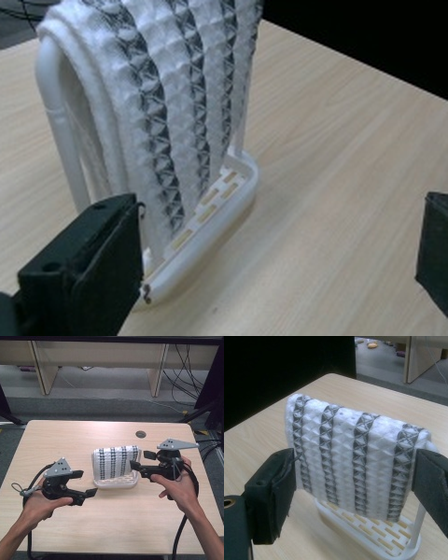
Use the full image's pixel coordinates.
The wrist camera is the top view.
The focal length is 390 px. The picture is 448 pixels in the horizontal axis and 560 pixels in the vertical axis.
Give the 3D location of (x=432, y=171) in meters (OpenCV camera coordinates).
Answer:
(0.216, 0.004, 0.385)

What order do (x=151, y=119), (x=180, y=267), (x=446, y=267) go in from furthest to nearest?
(x=180, y=267) > (x=151, y=119) > (x=446, y=267)

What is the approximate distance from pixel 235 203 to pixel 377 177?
16.0cm

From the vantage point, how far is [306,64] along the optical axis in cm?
51.6

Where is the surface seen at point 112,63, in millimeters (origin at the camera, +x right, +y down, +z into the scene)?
(-40, -38, 145)

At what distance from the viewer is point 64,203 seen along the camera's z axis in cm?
32.6

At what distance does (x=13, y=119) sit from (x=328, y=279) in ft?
1.094

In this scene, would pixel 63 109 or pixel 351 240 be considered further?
pixel 351 240

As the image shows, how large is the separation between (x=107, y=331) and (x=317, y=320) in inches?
8.77

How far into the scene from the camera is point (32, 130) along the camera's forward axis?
38.6 centimetres

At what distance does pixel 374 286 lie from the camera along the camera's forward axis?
0.940 feet

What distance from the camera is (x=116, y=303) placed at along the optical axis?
8.0cm

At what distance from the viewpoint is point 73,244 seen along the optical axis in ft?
0.237

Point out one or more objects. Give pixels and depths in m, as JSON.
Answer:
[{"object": "grey-striped white quilted cloth", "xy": [168, 107], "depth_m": 0.174}]

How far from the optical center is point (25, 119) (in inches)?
15.63

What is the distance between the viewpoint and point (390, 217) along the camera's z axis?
338mm

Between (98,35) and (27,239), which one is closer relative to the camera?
(98,35)
